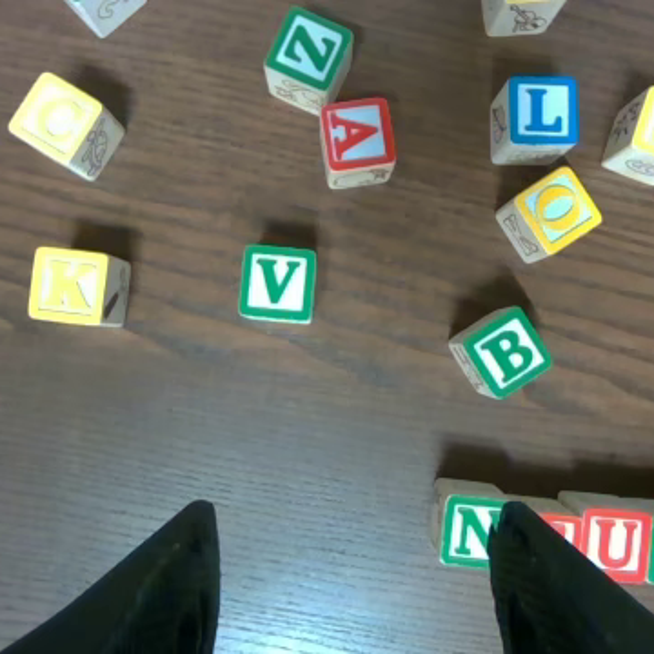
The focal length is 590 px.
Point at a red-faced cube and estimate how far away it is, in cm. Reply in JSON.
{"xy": [356, 135], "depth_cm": 25.0}
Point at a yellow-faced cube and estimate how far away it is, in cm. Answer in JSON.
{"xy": [79, 297], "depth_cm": 24.2}
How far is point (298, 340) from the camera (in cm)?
27.6
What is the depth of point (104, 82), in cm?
27.5
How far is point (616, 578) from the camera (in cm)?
25.1
